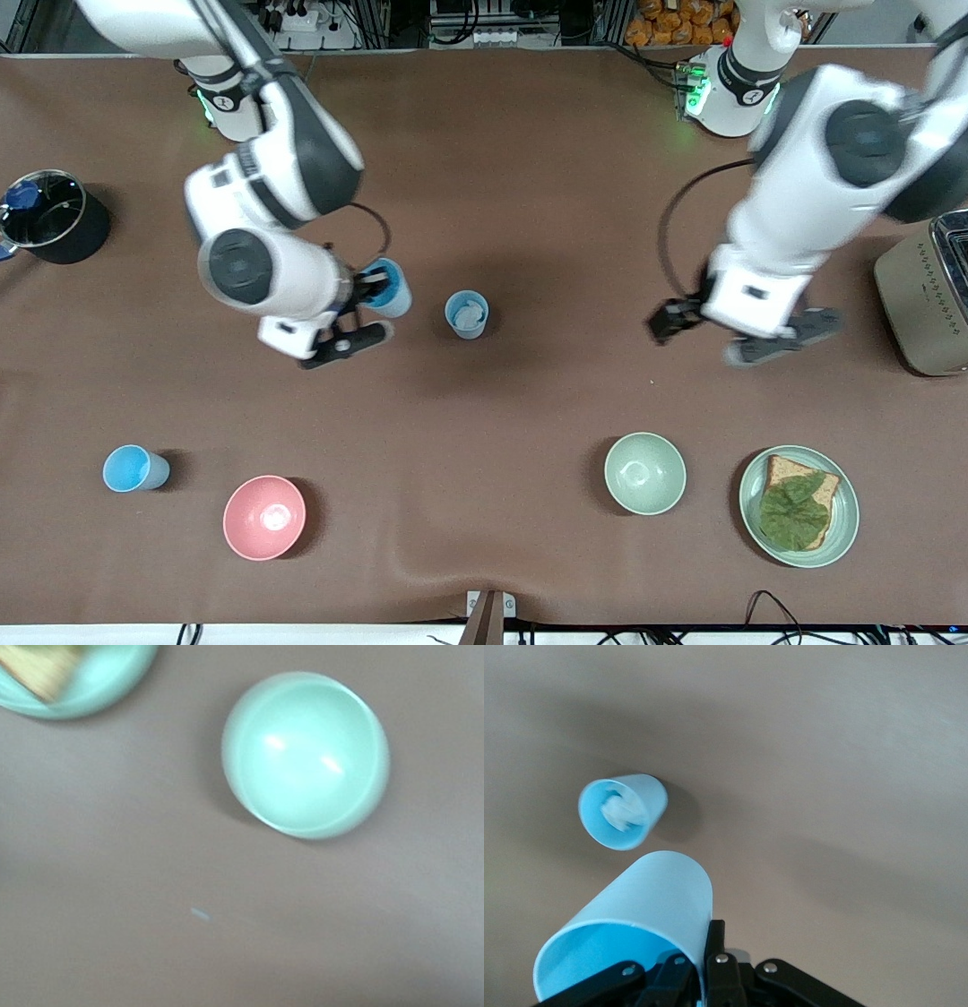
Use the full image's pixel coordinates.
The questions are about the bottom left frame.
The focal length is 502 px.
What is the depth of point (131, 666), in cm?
44.9
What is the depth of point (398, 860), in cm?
50.2
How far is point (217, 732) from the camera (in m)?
0.48
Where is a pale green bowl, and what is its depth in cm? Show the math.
Pixel: (305, 755)
Edges: (232, 711), (380, 799)
Size in pixels = sqrt((380 - 232)**2 + (799 - 711)**2) = 172 px
Physical size ~ 16.1 cm
Depth = focal length * physical size / size in pixels = 502 * 16.1 / 172 = 47.0 cm
